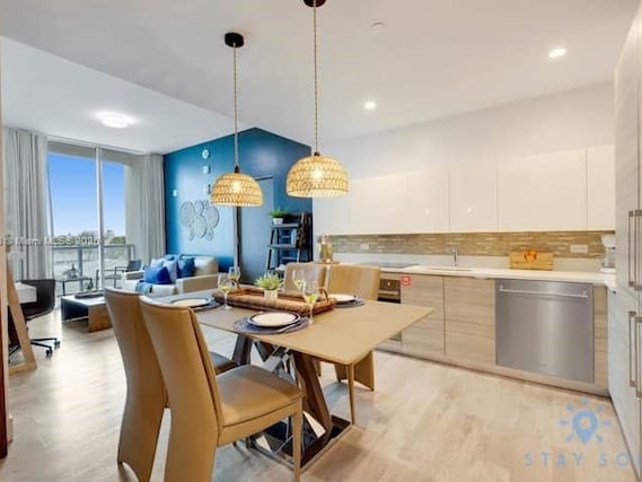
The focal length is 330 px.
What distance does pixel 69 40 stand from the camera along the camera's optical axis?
203 centimetres

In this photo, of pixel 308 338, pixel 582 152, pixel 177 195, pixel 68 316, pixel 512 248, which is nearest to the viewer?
pixel 308 338

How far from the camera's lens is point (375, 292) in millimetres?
2469

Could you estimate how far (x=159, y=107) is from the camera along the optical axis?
421cm

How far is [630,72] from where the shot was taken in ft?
5.81

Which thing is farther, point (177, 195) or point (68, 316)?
point (177, 195)

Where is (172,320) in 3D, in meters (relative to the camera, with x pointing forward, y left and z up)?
(1.23, 0.57, -0.30)

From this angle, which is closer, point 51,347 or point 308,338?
point 308,338

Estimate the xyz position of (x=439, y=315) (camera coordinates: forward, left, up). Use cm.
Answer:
(320, -112, -71)

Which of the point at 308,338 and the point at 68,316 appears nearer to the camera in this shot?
the point at 308,338

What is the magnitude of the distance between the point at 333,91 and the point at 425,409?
2676mm

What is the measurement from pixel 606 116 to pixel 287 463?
11.9ft

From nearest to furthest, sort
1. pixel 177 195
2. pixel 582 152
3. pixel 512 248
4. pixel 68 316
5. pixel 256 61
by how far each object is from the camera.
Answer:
1. pixel 256 61
2. pixel 582 152
3. pixel 512 248
4. pixel 68 316
5. pixel 177 195

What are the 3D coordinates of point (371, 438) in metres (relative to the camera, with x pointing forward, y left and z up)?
(2.06, -0.31, -1.22)

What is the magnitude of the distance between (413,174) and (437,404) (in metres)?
2.27

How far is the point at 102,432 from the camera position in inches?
80.9

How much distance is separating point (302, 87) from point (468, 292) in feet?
7.70

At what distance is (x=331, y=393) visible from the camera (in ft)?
8.58

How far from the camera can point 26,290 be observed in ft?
11.6

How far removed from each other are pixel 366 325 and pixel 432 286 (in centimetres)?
180

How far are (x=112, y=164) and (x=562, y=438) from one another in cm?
735

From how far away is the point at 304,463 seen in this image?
1.80m

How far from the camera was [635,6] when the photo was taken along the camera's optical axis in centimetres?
191
